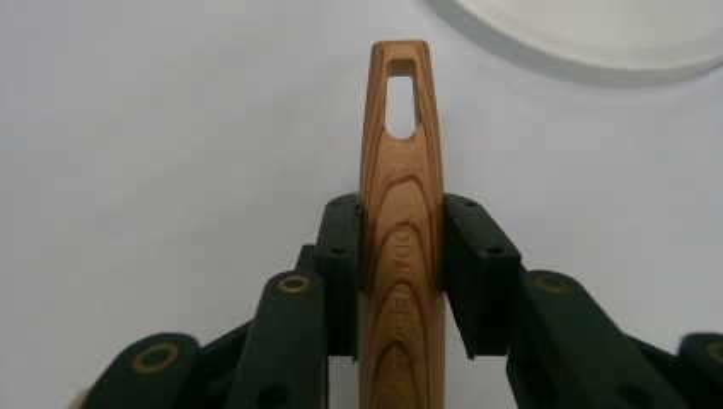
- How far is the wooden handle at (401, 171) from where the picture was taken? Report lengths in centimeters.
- Looks like 9.5 cm.
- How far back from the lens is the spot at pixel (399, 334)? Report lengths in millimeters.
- 89 mm, roughly.
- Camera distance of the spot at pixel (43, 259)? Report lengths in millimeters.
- The spot at pixel (43, 259) sits about 135 mm away.
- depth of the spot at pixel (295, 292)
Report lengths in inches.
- Its depth is about 2.7 in.
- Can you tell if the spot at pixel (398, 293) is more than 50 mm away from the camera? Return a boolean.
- true
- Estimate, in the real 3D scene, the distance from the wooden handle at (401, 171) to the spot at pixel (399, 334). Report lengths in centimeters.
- Estimated: 4.1 cm.
